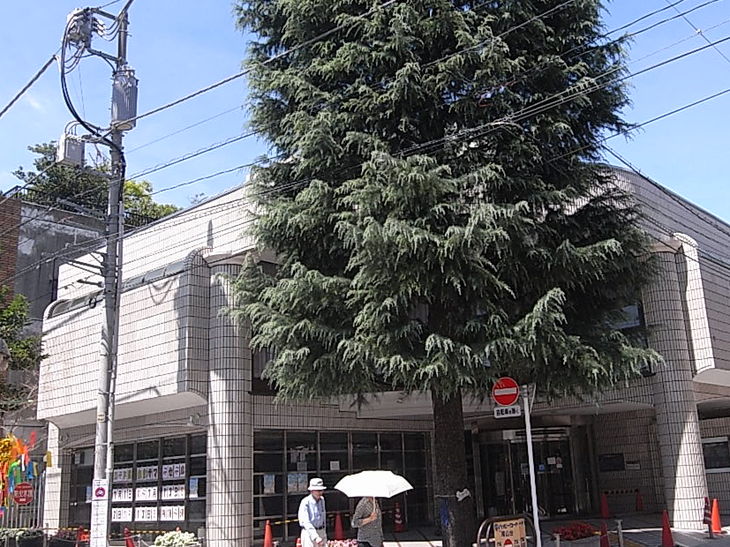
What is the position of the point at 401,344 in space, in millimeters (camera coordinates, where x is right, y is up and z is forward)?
(556, -1076, 12193)

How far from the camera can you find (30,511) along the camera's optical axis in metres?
27.5

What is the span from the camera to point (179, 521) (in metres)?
20.7

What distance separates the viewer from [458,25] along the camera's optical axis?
1272 cm

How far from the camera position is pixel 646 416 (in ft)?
76.9

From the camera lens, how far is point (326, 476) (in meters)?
21.6

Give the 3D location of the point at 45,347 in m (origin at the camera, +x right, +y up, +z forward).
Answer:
(-9.52, -2.20, 25.04)

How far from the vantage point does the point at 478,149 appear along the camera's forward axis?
1287cm

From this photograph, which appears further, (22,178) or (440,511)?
(22,178)

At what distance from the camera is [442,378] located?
11.9 m

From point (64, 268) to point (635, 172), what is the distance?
19795 millimetres

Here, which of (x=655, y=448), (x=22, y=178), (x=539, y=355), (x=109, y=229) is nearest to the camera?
(x=539, y=355)

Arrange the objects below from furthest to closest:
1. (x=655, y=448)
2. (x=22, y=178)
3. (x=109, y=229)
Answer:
(x=22, y=178) > (x=655, y=448) > (x=109, y=229)

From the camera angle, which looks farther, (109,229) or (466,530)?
(109,229)

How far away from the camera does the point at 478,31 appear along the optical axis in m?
12.5

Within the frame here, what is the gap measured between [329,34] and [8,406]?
44.5 ft

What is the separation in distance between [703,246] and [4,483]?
19.6 metres

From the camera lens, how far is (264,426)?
64.6ft

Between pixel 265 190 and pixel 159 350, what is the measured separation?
23.3ft

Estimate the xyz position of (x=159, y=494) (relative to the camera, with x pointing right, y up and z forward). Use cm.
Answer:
(-533, -576, 2154)

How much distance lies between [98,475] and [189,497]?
3.91m

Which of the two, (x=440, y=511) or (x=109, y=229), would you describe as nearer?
(x=440, y=511)

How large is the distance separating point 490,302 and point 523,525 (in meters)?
3.38
